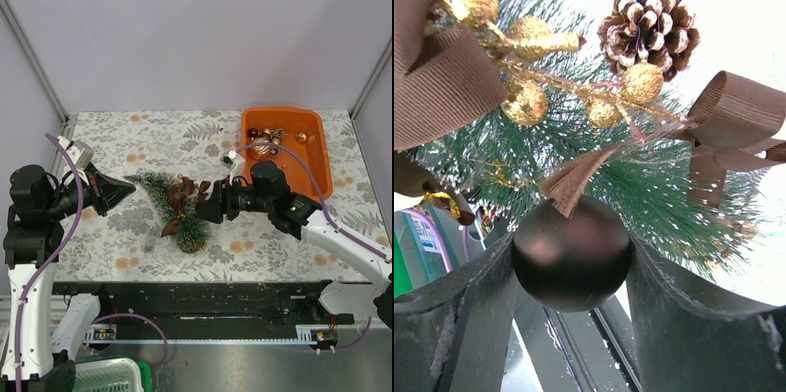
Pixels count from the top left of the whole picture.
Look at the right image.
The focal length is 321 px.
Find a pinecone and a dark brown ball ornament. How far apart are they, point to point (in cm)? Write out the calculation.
Pinecone: at (651, 28), depth ~ 11.2 cm
Dark brown ball ornament: at (570, 254), depth ~ 11.8 cm
Difference across the image ~ 8.6 cm
Depth difference = 11.8 - 11.2 = 0.6 cm
Straight-line distance = sqrt(difference across the image**2 + depth difference**2) = sqrt(8.6**2 + 0.6**2) = 8.6 cm
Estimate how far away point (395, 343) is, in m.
0.050
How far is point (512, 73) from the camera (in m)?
0.097
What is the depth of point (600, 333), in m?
0.374
